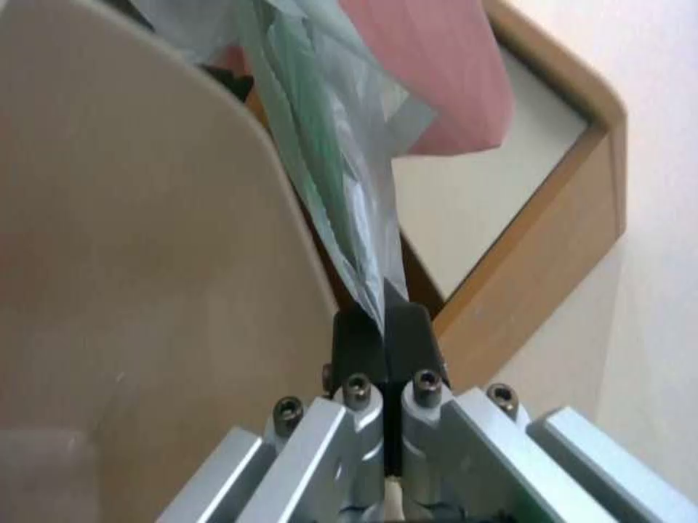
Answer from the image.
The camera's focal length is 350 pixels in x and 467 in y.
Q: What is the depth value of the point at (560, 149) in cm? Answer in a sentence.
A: Its depth is about 26.9 centimetres.
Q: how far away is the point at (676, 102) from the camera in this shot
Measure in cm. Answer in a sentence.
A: I'd say 47.6 centimetres.
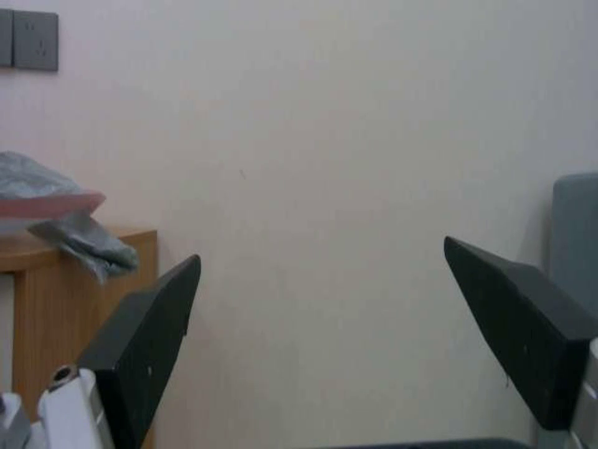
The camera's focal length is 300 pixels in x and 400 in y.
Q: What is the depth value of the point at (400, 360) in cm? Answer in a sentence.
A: Its depth is about 64.0 centimetres.
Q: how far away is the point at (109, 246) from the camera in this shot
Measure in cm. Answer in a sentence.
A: I'd say 38.5 centimetres.
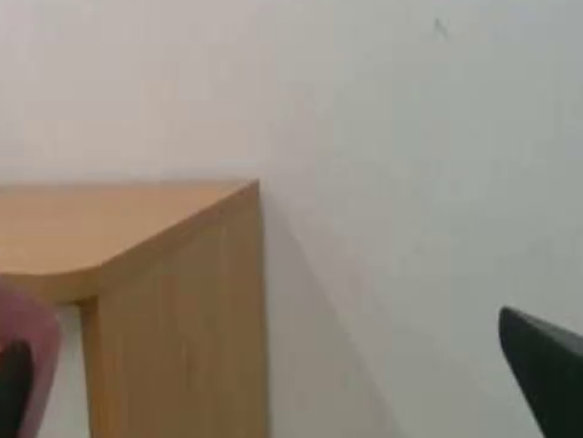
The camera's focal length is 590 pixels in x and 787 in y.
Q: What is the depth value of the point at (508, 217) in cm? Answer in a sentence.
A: Its depth is about 55.8 centimetres.
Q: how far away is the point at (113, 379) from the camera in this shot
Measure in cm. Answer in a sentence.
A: I'd say 32.9 centimetres.
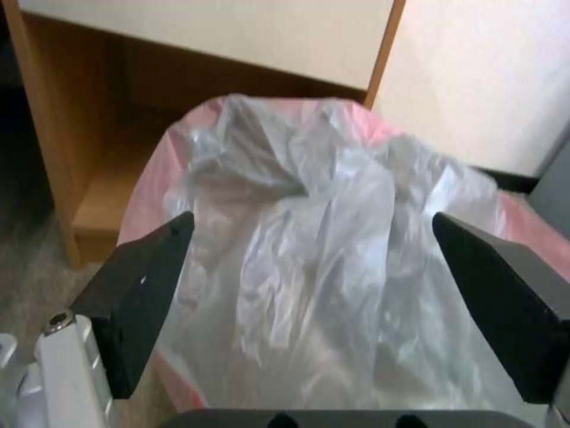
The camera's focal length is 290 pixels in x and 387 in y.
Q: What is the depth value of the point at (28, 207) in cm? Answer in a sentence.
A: Its depth is about 48.8 centimetres.
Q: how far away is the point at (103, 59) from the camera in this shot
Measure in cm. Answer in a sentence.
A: I'd say 47.0 centimetres.
